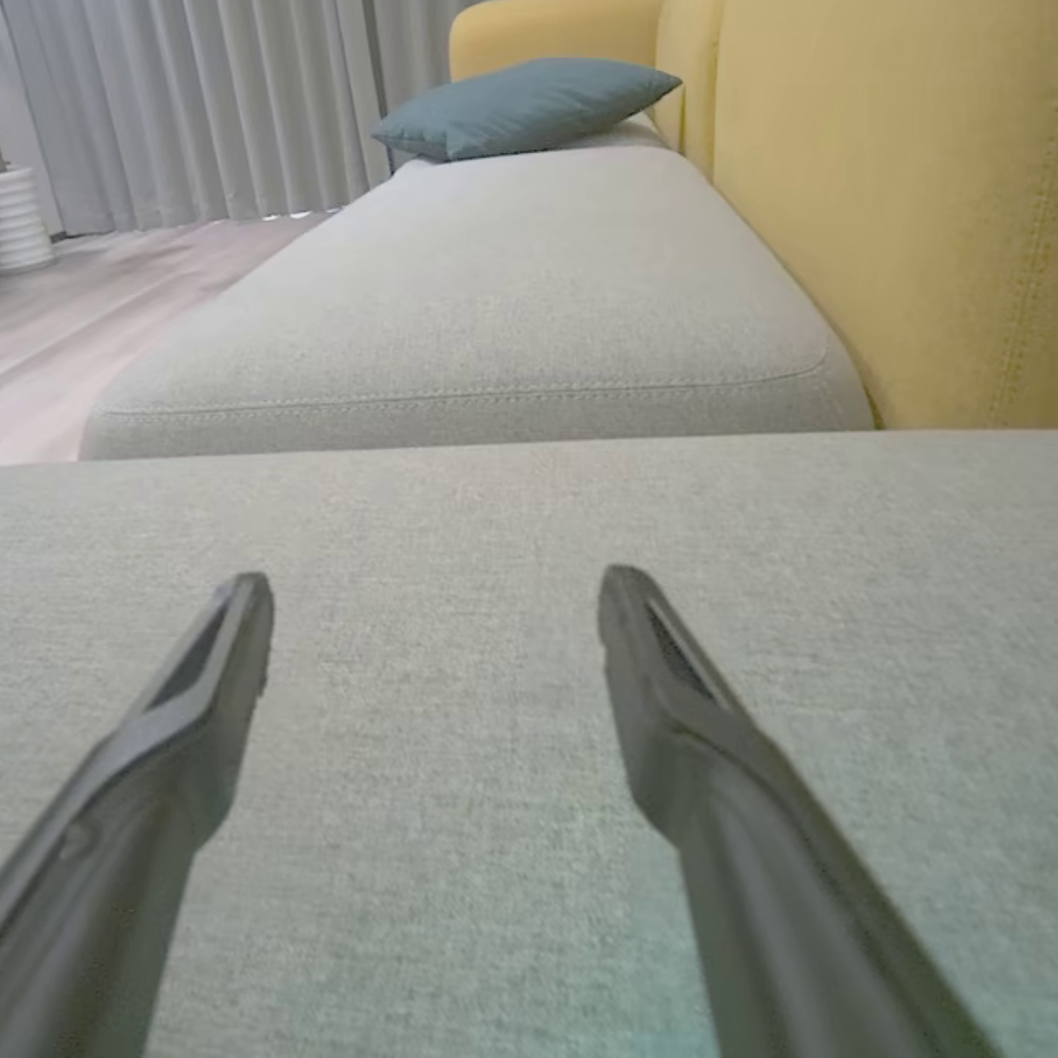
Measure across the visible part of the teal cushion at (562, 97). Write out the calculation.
True span ≈ 54.2 cm
Endpoints: (391, 146), (658, 71)
Span in the image = √((658 − 391)² + (146 − 71)²) = 277 px
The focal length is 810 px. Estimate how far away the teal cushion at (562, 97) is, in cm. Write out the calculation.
Depth = focal length × true span / span in the image = 810 × 54.2 / 277 = 158.5 cm
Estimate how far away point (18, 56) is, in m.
3.571
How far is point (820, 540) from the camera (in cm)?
23.9
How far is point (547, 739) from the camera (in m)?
0.179
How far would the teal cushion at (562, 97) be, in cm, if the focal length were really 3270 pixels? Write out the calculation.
Depth = focal length × true span / span in the image = 3270 × 54.2 / 277 = 639.8 cm
